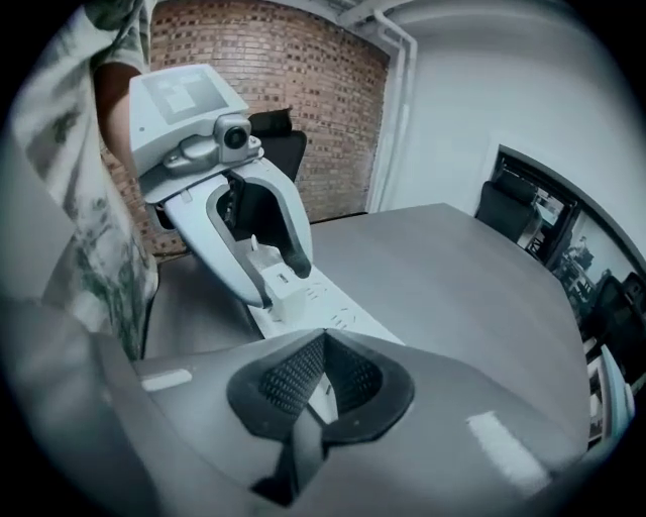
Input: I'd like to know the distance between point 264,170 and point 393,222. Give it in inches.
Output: 13.8
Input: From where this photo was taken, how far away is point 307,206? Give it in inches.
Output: 63.2
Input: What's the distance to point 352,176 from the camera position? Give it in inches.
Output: 67.2
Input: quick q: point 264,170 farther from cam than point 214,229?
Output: yes
